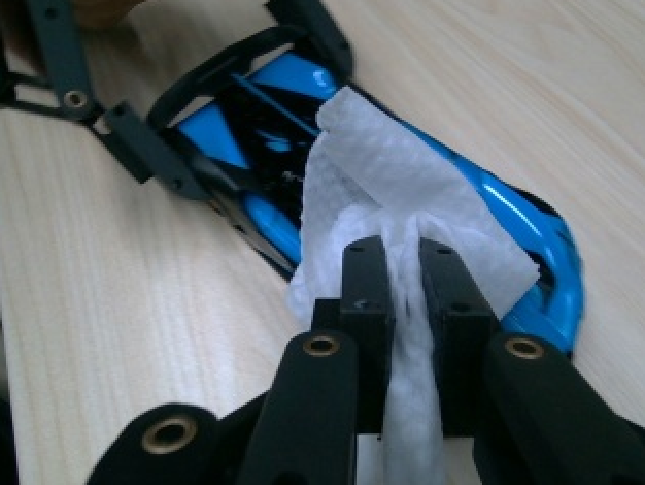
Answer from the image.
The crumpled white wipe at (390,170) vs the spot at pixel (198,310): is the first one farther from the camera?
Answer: nope
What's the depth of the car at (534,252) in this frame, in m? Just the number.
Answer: 0.109
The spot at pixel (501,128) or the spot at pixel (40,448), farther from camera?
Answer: spot at pixel (501,128)
